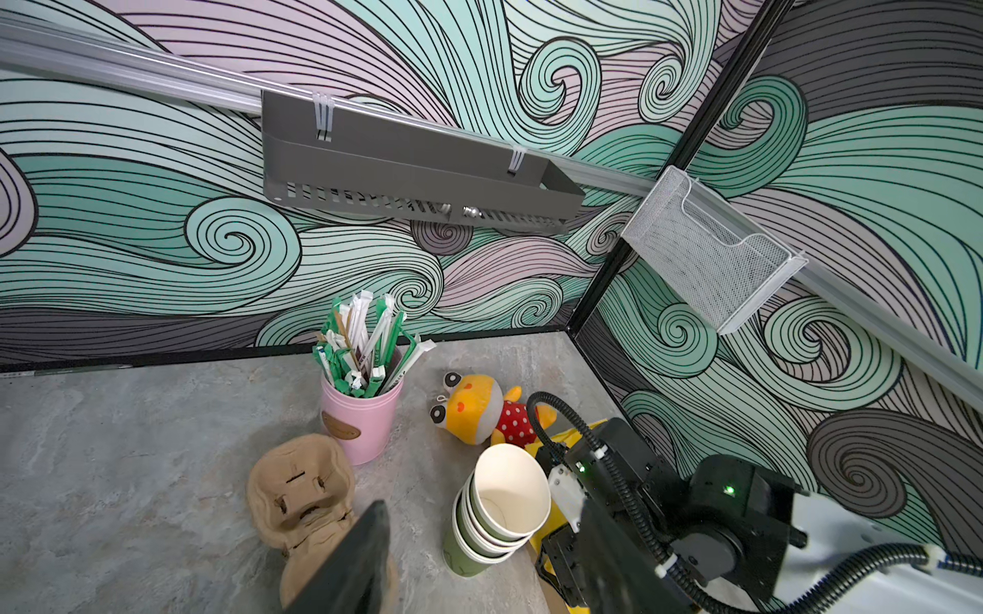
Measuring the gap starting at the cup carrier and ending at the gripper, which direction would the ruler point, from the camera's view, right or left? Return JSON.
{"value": "right"}
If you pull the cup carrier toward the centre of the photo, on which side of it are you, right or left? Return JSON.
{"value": "right"}
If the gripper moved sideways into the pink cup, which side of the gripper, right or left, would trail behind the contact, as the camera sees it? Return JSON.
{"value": "right"}
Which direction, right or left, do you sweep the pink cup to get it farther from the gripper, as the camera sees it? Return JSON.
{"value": "left"}
